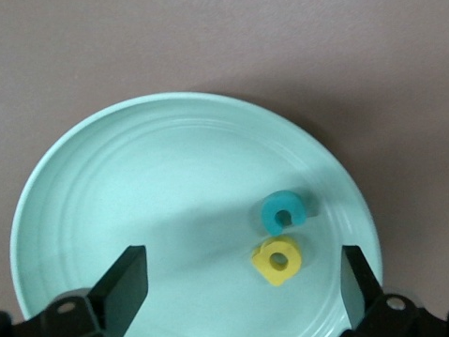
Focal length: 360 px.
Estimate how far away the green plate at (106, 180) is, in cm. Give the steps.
Physical size: about 18.3 cm
Edge pixels: (14, 216), (371, 216)
Size in the image = 371 - 14 = 357 px
Distance = focal length * physical size / size in the image = 360 * 18.3 / 357 = 18.5 cm
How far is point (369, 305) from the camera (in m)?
0.113
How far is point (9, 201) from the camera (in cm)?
21.8
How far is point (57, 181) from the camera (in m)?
0.195
